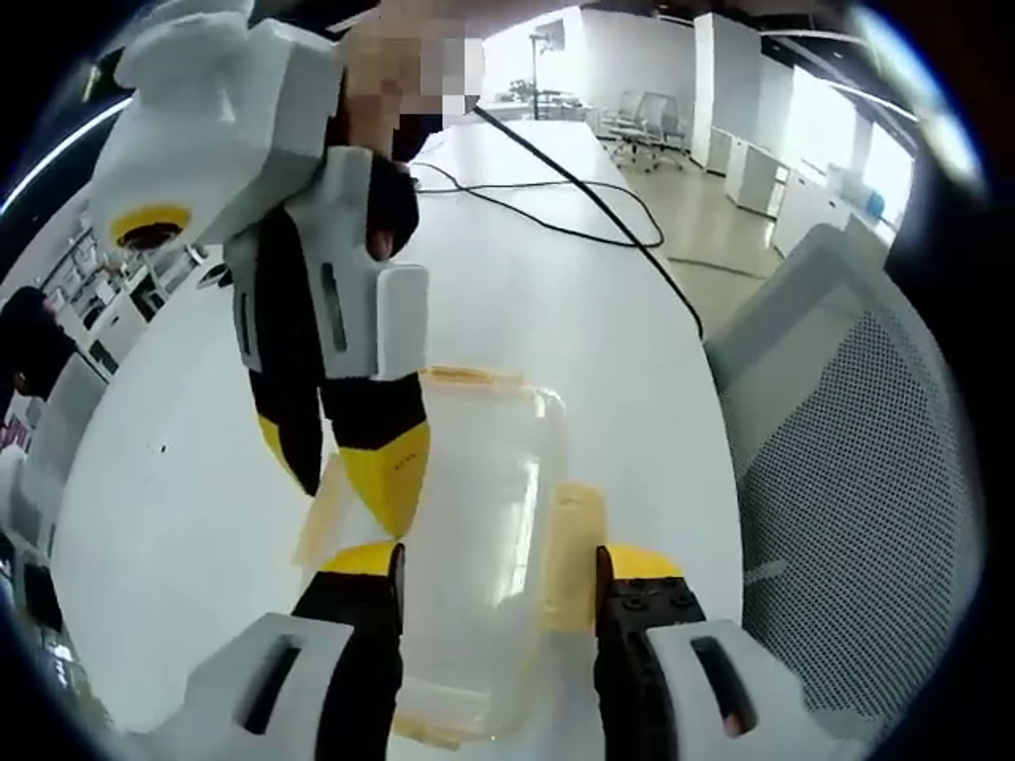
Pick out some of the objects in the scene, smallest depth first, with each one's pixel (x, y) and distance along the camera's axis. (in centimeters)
clear plastic container: [476, 543], 18.9 cm
white cabinet: [716, 160], 283.4 cm
white office chair: [655, 130], 291.4 cm

